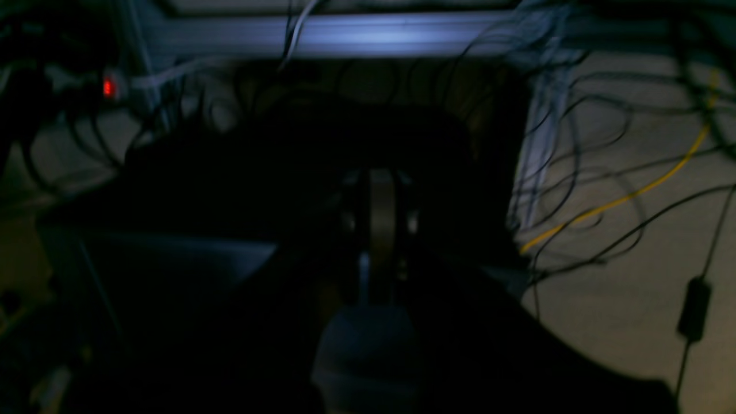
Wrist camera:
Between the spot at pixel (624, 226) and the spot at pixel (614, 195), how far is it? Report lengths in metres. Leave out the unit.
0.08
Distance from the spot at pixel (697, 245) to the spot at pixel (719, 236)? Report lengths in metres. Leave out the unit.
0.04
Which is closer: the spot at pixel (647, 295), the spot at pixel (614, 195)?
spot at pixel (614, 195)
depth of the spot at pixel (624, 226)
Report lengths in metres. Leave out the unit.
0.61
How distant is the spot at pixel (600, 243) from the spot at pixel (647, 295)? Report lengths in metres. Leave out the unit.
0.18
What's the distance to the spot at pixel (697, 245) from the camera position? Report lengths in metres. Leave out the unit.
0.61
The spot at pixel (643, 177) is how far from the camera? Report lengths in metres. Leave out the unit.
0.56
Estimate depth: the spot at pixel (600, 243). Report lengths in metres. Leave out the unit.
0.64
